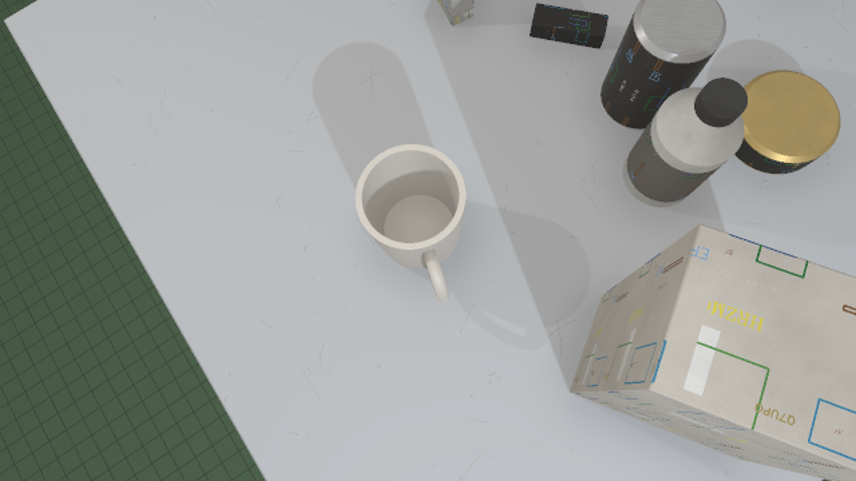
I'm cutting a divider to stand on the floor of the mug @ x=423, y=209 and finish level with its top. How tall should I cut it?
Around 9 centimetres.

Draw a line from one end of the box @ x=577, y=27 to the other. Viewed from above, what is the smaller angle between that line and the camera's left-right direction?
Around 14 deg.

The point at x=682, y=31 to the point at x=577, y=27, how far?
Around 13 centimetres.

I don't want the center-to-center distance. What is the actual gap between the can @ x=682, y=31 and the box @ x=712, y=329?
Around 15 centimetres.

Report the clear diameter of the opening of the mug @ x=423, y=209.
Around 7 centimetres.

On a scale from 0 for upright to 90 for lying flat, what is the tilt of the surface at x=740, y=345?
Around 90 deg.

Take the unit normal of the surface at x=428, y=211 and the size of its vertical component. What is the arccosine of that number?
Around 0 deg.

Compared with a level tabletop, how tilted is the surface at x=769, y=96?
Around 0 deg.

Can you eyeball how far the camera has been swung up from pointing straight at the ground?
Around 14 deg.

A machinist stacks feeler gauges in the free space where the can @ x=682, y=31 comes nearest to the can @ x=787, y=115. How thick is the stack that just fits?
Around 4 centimetres.

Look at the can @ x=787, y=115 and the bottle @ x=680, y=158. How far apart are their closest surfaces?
Around 3 centimetres.

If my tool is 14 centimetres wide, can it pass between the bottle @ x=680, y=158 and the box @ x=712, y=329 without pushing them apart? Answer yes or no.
No.

